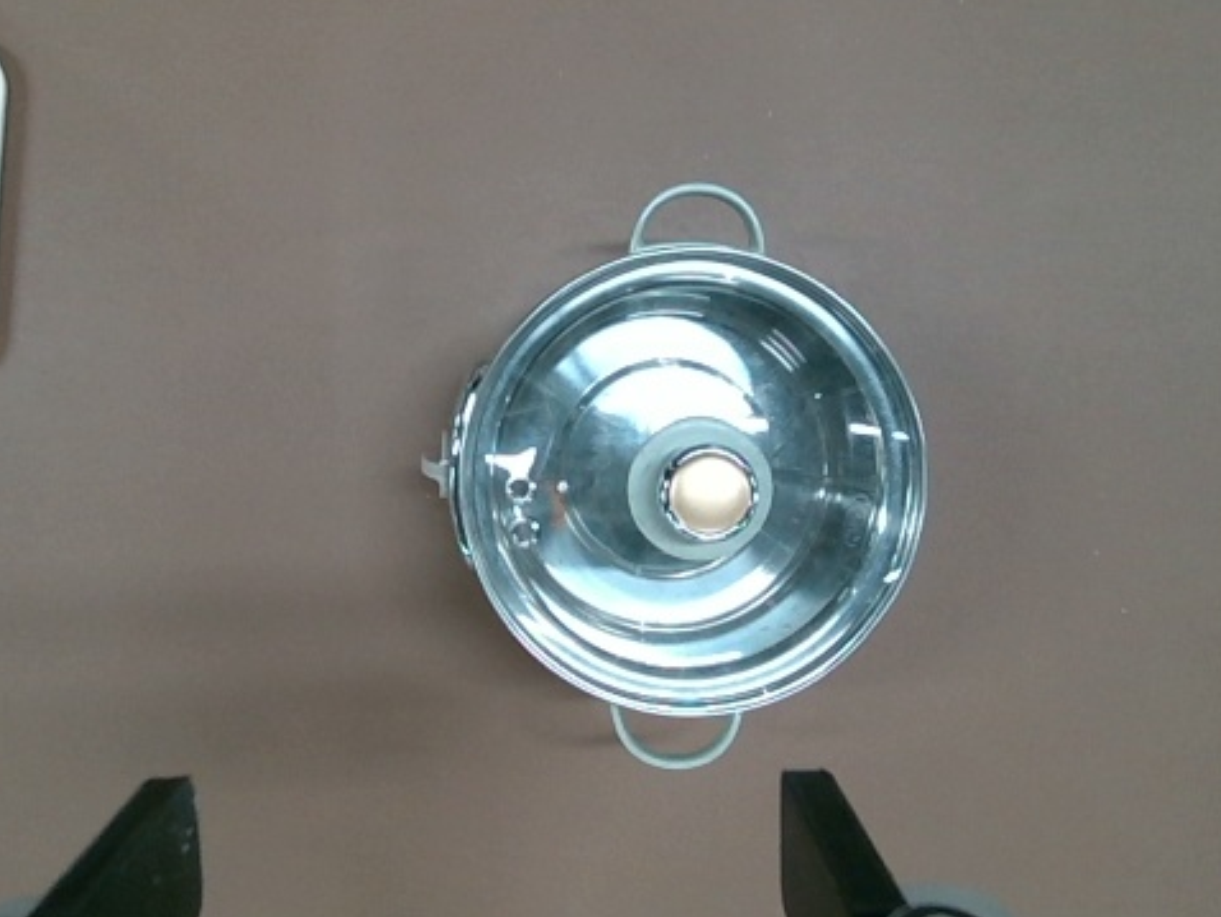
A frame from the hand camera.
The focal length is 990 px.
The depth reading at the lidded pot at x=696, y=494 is 18.0 in.
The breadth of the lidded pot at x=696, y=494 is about 9.6 in.
